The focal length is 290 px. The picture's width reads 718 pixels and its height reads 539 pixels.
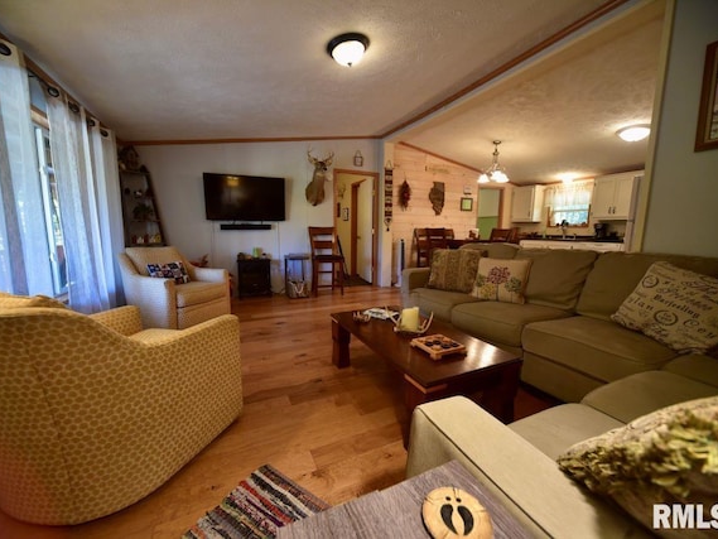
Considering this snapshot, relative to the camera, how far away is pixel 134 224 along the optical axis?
384 cm

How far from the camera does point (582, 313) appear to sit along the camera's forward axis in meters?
1.95

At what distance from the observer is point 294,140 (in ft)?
14.2

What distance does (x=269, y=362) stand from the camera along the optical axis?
2.14 m

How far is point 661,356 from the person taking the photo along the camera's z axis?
133 centimetres

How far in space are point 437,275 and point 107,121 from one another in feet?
13.2

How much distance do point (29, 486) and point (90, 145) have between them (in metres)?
3.14

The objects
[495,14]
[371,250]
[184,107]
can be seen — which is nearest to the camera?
[495,14]

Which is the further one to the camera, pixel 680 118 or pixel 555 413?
pixel 680 118

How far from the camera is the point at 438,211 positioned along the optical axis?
5.37m

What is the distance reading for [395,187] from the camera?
4.93 metres

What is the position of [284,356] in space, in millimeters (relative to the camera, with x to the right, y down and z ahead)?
(-594, 689, 2253)

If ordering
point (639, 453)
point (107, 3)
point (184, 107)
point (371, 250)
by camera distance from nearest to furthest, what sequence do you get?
1. point (639, 453)
2. point (107, 3)
3. point (184, 107)
4. point (371, 250)

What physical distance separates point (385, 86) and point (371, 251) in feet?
8.50

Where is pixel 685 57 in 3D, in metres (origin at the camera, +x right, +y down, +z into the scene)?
(1.88, -1.22, 1.70)

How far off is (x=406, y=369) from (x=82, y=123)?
346 cm

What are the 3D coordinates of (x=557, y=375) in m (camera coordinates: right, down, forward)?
(1.06, 0.57, 1.57)

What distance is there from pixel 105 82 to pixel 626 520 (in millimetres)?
3808

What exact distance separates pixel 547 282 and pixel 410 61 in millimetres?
2154

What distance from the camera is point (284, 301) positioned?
13.3ft

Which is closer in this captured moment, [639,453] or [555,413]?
[639,453]

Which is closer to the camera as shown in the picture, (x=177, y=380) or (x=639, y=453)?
(x=639, y=453)

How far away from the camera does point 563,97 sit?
3016mm
